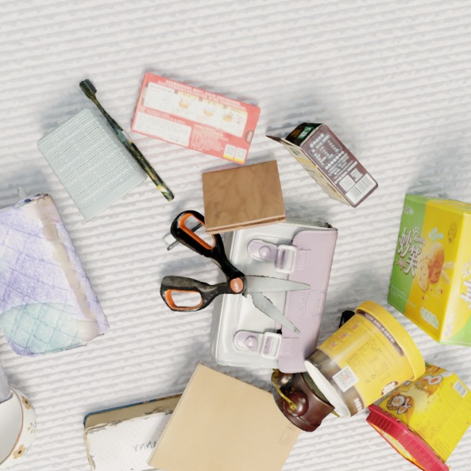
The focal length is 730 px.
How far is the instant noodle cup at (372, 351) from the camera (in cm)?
93.5
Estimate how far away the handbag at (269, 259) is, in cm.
96.1
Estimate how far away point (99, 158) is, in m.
0.851
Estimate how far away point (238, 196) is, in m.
0.901
